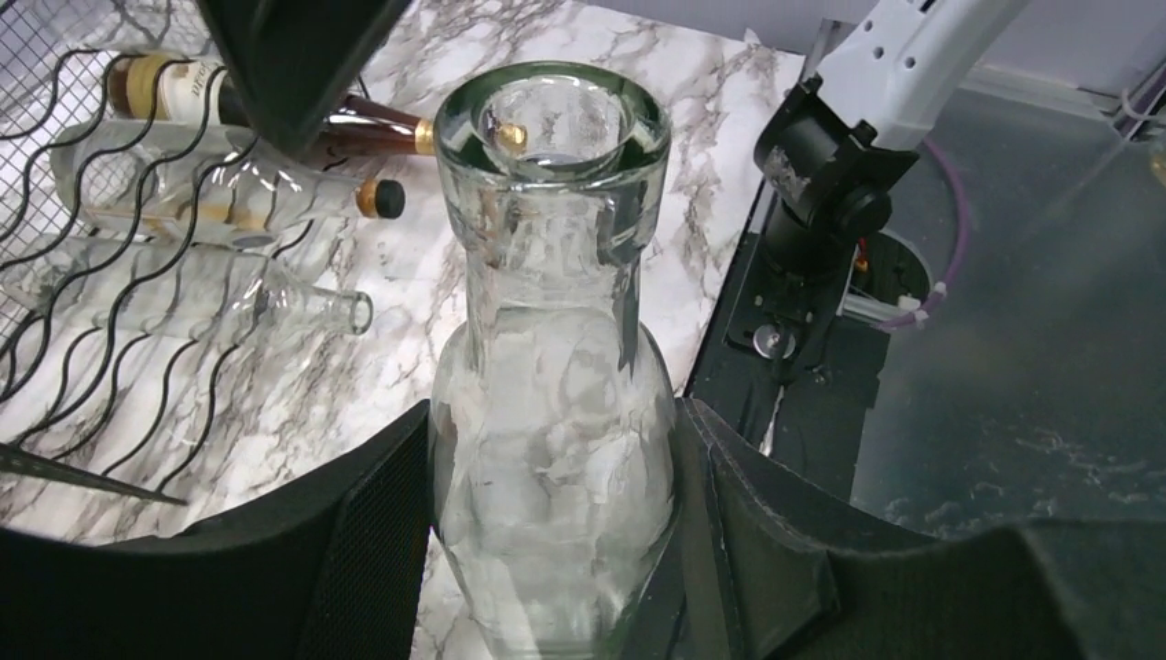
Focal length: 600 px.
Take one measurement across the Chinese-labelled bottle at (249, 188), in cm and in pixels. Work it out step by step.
Physical size ≈ 25.8 cm
Edge pixels: (50, 161), (402, 210)
Size in pixels = √((402 - 50)² + (210 - 161)²) = 355 px
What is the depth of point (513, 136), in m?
0.092
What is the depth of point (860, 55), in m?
0.332
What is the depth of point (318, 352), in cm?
44.5
